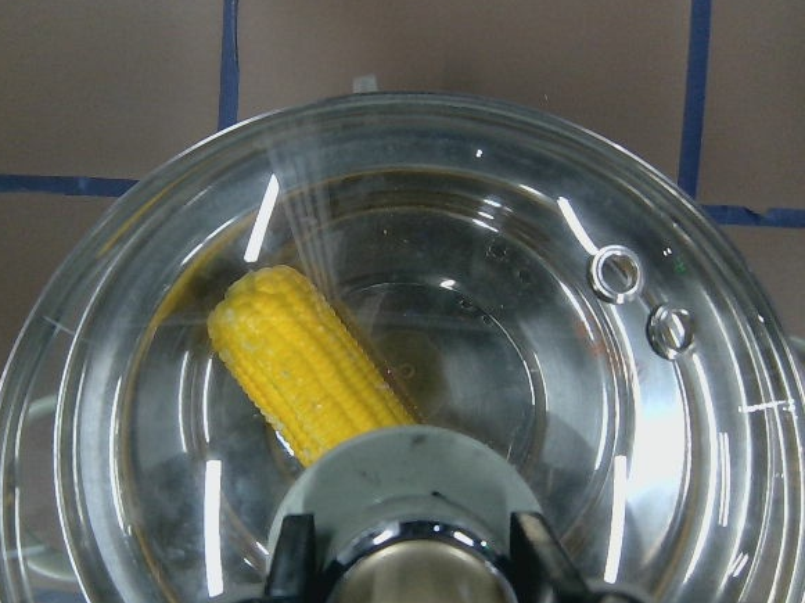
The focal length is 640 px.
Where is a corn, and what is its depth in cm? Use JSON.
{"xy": [276, 333], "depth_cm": 25.3}
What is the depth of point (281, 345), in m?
0.254
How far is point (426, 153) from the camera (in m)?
0.217
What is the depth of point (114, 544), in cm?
22.3
